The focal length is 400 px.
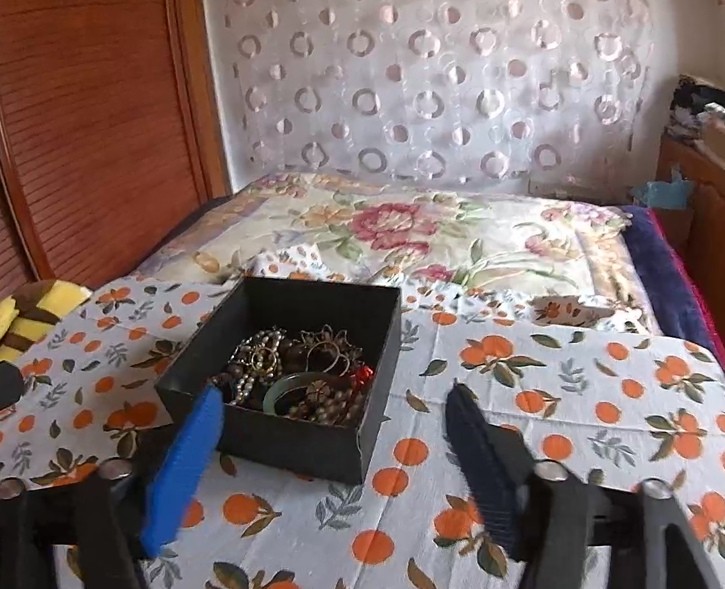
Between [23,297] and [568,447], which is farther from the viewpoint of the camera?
[23,297]

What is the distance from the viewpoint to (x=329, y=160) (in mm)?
2150

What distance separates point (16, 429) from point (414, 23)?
2.098 m

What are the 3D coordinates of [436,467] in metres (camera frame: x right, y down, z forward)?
(0.046, 0.104, 0.221)

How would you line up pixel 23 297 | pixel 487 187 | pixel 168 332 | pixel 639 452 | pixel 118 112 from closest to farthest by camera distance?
1. pixel 639 452
2. pixel 168 332
3. pixel 23 297
4. pixel 118 112
5. pixel 487 187

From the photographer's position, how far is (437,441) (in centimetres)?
23.7

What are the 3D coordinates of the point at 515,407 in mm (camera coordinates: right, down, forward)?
(107, 78, 253)

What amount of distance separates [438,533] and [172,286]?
1.233 ft

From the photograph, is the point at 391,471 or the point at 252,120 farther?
the point at 252,120

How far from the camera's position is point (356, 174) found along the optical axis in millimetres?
2161

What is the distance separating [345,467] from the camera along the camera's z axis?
20.2 centimetres

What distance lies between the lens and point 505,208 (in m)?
1.198

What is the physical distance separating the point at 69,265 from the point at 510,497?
1.070 meters

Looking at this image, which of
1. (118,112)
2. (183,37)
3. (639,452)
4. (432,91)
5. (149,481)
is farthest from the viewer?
(432,91)

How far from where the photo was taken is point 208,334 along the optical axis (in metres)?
0.265

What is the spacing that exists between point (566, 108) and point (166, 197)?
1849 millimetres

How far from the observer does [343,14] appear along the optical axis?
65.32 inches

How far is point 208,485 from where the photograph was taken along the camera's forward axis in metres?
0.212

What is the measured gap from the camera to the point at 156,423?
0.254 m

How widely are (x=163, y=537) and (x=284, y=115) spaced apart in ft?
7.530

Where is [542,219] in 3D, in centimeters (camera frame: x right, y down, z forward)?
(56.5, -23.1, 112.9)

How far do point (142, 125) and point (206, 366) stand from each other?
3.513 ft

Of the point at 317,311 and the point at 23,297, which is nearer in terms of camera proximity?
the point at 317,311
